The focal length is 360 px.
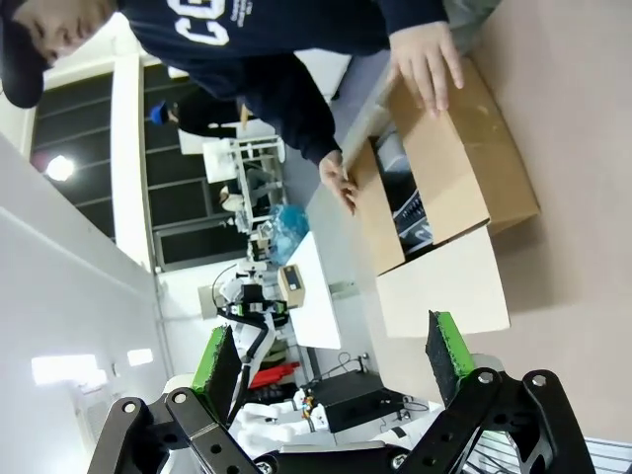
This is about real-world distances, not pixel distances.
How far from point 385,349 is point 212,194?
15.546ft

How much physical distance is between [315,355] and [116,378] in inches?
92.19

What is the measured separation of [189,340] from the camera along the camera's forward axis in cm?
494.4

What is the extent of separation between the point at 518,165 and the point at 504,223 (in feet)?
0.293

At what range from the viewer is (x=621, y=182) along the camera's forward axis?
280 millimetres

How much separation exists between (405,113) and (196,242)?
5.025m

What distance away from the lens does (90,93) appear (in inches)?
173.41

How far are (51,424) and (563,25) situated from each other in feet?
9.690

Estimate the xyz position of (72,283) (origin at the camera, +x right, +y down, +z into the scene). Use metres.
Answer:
(-2.123, 0.342, 2.617)

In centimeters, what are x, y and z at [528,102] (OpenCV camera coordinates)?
(27.4, -18.4, 38.4)

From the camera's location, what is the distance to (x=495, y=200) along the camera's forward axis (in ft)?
1.311

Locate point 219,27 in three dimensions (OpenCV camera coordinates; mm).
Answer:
(-151, -337, 474)

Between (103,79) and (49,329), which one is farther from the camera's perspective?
(103,79)

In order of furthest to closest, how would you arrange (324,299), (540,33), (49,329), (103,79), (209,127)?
(103,79)
(209,127)
(49,329)
(324,299)
(540,33)

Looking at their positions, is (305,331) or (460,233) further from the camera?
(305,331)

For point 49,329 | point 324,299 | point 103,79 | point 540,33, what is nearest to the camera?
point 540,33

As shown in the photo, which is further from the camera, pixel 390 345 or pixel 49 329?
pixel 49 329

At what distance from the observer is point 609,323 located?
31.7cm

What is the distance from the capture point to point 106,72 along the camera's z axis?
176.56 inches

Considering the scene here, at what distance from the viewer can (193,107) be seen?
308.6 centimetres

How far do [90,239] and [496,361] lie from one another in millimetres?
3829

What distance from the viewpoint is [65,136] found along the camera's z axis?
4.272m

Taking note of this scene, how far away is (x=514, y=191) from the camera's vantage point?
41.2cm
